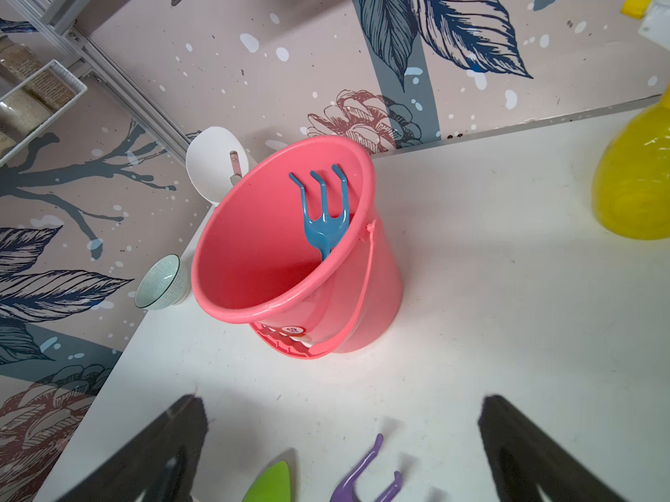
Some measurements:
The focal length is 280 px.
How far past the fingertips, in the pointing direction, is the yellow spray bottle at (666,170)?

17.3 centimeters ahead.

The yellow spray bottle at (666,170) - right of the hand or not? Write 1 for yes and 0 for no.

1

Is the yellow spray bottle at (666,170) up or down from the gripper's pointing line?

Move up.

